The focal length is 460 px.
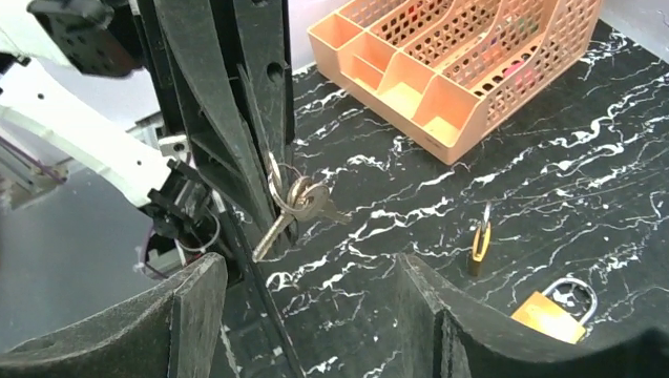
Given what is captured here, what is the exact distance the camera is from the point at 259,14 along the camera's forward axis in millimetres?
202

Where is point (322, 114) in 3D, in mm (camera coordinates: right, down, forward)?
(-20, -126, 789)

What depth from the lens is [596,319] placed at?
518 millimetres

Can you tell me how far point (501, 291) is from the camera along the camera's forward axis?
557 millimetres

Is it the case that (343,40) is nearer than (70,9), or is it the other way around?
(70,9)

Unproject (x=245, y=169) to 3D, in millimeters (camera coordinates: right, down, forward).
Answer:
(-40, -9, 206)

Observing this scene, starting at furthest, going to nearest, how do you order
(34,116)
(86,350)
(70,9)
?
(34,116) → (70,9) → (86,350)

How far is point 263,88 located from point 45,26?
0.690ft

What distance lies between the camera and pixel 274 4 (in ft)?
0.67

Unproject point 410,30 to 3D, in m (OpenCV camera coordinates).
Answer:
(0.135, -0.282, 0.827)

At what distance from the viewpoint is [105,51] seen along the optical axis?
1.009ft

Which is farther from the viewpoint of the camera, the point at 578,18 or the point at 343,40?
the point at 343,40

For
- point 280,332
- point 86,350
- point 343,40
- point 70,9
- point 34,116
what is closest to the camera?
point 86,350

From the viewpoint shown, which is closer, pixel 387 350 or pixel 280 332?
pixel 387 350

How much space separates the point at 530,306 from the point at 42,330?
67.0cm

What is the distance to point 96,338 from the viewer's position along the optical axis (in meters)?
0.08

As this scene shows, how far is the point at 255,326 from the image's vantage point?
590 millimetres

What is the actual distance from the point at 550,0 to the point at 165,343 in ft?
2.71

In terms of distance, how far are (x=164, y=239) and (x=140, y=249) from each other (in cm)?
4.4

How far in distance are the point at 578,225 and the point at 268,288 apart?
41.7 cm

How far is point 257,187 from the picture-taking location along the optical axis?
20.7 centimetres

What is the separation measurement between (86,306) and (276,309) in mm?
294

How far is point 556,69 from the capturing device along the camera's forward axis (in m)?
0.73
